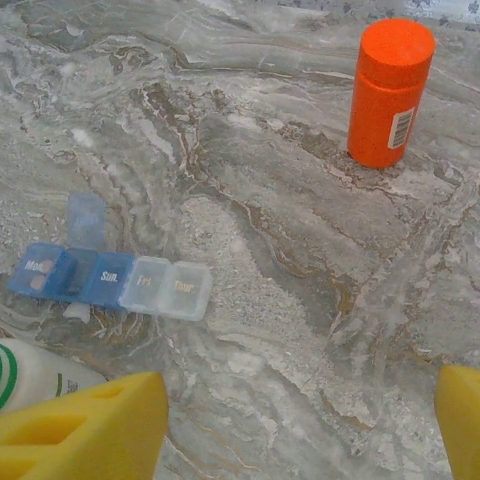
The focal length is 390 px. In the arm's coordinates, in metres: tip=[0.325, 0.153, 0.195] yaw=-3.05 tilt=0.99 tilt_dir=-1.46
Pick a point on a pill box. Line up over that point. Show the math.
Pill box: at (110, 280)
Going straight down, the gripper lands at: (310, 444)
Error right in the image ≈ -0.139 m
Error up in the image ≈ 0.103 m
Image right, in the arm's axes = (cos(yaw), sin(yaw)) = (cos(-3.05), sin(-3.05)) = (-0.996, -0.091)
Image up, in the arm's axes = (-sin(yaw), cos(yaw)) = (0.091, -0.996)
Move = error right * image right + error up * image up = -0.139 * (-0.996, -0.091) + 0.103 * (0.091, -0.996) = (0.148, -0.090) m
Target = tip + move = (0.325, 0.153) + (0.148, -0.090) = (0.473, 0.063) m
Distance to move = sqrt(0.148^2 + (-0.090)^2) = 0.173 m
Already lined up (within 0.02 m)? 0.173 >= 0.02, so no
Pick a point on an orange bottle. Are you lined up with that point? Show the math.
Orange bottle: at (388, 92)
Going straight down, the gripper lands at: (310, 444)
Error right in the image ≈ 0.063 m
Error up in the image ≈ 0.211 m
Image right, in the arm's axes = (cos(yaw), sin(yaw)) = (cos(-3.05), sin(-3.05)) = (-0.996, -0.091)
Image up, in the arm's axes = (-sin(yaw), cos(yaw)) = (0.091, -0.996)
Move = error right * image right + error up * image up = 0.063 * (-0.996, -0.091) + 0.211 * (0.091, -0.996) = (-0.044, -0.216) m
Target = tip + move = (0.325, 0.153) + (-0.044, -0.216) = (0.281, -0.063) m
Distance to move = sqrt((-0.044)^2 + (-0.216)^2) = 0.220 m
Lined up (within 0.02 m)? 0.220 >= 0.02, so no
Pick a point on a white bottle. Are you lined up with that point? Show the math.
White bottle: at (35, 375)
Going straight down, the gripper lands at: (310, 444)
Error right in the image ≈ -0.132 m
Error up in the image ≈ 0.025 m
Image right, in the arm's axes = (cos(yaw), sin(yaw)) = (cos(-3.05), sin(-3.05)) = (-0.996, -0.091)
Image up, in the arm's axes = (-sin(yaw), cos(yaw)) = (0.091, -0.996)
Move = error right * image right + error up * image up = -0.132 * (-0.996, -0.091) + 0.025 * (0.091, -0.996) = (0.134, -0.013) m
Target = tip + move = (0.325, 0.153) + (0.134, -0.013) = (0.459, 0.140) m
Distance to move = sqrt(0.134^2 + (-0.013)^2) = 0.135 m
Lined up (within 0.02 m)? 0.135 >= 0.02, so no
